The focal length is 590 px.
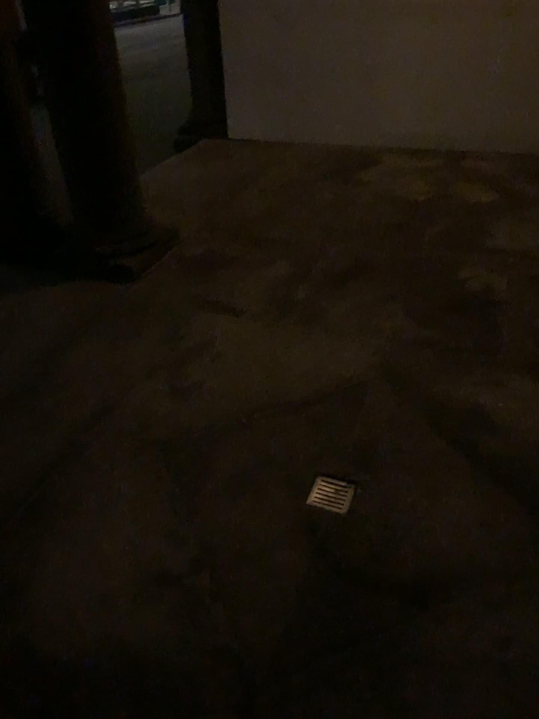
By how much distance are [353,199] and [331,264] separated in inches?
42.1

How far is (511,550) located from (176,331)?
1.79 metres

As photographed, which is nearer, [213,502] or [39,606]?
[39,606]

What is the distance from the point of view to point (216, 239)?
152 inches

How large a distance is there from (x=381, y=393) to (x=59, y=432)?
1.31 meters

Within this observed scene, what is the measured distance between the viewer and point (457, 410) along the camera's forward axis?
7.72 ft

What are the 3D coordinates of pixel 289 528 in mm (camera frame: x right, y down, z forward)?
(67, 566, 1907)

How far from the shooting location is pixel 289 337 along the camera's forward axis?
9.37ft

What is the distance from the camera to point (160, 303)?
3.19 meters

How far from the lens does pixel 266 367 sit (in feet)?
8.71

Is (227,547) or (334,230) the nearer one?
(227,547)

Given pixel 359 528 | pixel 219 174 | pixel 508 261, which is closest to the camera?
pixel 359 528

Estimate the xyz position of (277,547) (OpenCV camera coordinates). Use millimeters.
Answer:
(30, 609, 1846)

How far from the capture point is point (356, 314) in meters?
3.01

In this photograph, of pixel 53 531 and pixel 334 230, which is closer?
pixel 53 531

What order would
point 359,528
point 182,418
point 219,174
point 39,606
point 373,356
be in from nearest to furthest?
point 39,606, point 359,528, point 182,418, point 373,356, point 219,174

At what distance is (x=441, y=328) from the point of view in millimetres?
2865

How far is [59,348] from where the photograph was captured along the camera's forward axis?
286cm

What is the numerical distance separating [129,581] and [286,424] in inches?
33.4

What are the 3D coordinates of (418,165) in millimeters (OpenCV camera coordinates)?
(1260, -1561, 4984)

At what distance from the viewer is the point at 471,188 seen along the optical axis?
14.7ft

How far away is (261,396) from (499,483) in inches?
38.5

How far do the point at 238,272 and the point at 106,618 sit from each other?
2.17m
